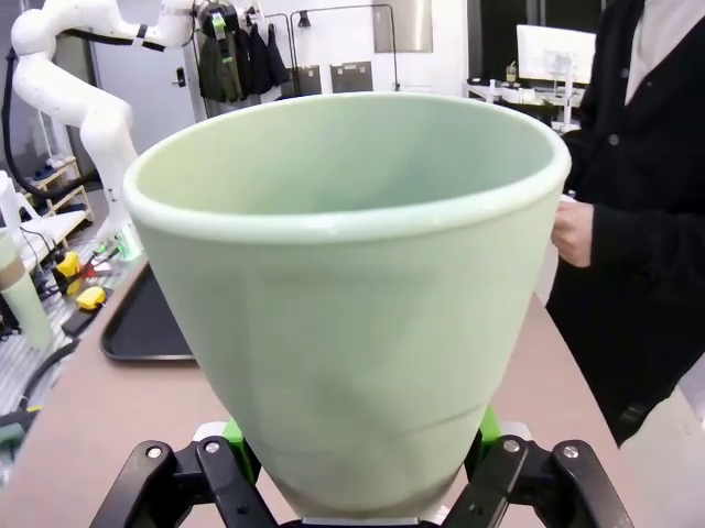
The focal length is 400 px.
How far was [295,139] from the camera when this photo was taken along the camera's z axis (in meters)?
0.113

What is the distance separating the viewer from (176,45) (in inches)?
33.41

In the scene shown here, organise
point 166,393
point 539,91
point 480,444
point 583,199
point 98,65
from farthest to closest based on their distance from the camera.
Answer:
point 98,65, point 539,91, point 583,199, point 166,393, point 480,444

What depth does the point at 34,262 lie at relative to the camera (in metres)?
0.839

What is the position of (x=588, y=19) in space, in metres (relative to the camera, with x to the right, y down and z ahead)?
(2.642, -2.939, 3.260)

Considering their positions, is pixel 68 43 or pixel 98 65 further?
pixel 68 43

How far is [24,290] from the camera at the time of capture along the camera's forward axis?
0.585 meters

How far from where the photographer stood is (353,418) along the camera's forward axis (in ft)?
0.239

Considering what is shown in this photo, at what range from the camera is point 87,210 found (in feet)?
9.701

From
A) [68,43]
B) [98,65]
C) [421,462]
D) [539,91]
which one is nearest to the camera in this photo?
[421,462]

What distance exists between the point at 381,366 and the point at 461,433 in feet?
0.122

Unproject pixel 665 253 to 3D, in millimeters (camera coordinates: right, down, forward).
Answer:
(363, -30, 365)

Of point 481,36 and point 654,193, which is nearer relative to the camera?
point 654,193

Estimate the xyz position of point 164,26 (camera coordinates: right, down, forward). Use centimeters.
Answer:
(-48.1, -63.8, 78.5)

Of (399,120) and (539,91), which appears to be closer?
(399,120)

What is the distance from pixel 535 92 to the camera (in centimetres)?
258.4

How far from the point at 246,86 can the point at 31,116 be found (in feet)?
6.962

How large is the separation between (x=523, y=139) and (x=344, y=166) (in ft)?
0.184

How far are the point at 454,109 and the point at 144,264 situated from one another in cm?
61.4

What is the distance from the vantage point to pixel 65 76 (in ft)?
2.096

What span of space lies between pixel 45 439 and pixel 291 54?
13.222 feet

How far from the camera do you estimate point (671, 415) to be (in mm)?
1011

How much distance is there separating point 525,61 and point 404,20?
1.611 metres
